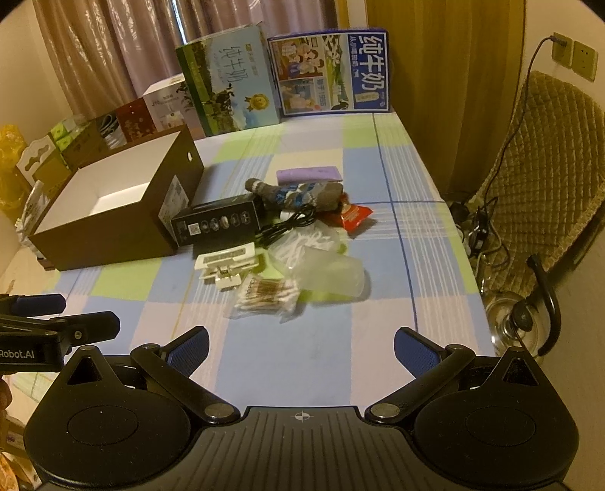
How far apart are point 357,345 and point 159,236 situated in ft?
1.045

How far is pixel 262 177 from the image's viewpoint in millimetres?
517

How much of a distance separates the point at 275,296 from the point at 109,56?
71.14 inches

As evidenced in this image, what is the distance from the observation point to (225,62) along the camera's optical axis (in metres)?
0.514

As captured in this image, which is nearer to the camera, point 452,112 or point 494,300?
point 494,300

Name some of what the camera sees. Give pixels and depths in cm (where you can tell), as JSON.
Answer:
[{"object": "brown open box", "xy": [114, 234], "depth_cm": 37.8}, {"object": "padded chair", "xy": [545, 181]}, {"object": "clear cup", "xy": [333, 276]}, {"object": "purple pack", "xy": [308, 175], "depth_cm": 47.0}, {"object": "kettle", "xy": [522, 321], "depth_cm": 36.4}, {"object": "grey sock", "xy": [299, 195], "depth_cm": 39.1}]

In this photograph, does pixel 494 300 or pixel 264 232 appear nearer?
pixel 264 232

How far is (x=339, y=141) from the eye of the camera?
56.4cm

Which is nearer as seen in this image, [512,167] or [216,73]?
[216,73]

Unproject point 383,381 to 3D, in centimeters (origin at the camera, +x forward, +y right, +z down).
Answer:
(26.3, 8.3, 12.4)

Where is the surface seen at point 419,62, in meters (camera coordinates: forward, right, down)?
(0.584, 0.321, -0.544)

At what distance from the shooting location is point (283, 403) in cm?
26.3

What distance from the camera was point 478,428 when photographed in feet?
0.146

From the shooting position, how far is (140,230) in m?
0.375

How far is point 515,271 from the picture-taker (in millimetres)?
653

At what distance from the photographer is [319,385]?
0.272m

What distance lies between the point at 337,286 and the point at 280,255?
8.6 centimetres

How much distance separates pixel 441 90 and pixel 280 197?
64.8cm
